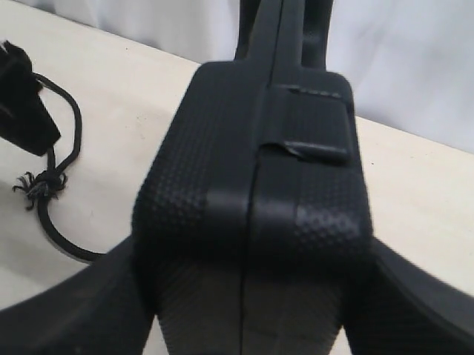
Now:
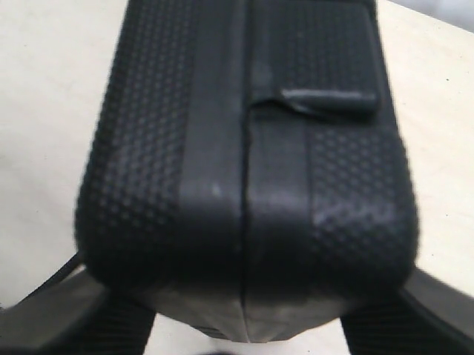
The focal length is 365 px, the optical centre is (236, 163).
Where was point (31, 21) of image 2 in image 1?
out of view
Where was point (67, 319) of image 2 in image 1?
on the gripper
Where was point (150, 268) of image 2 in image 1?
on the gripper
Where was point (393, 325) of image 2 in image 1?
on the gripper
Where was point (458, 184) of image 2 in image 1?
hidden
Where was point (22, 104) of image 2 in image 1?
out of view
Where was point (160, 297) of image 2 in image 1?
on the gripper
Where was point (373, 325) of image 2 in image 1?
on the gripper
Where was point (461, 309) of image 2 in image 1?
on the gripper
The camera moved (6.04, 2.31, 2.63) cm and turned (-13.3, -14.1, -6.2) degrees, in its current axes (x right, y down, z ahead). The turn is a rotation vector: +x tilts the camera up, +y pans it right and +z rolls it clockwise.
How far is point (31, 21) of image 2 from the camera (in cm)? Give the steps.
Same point in image 1: out of view, so can't triangulate
Depth by eye ~ 36.7 cm
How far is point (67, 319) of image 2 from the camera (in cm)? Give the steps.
Same point in image 1: it moves with the camera, so can't triangulate
Depth by eye ~ 6.2 cm
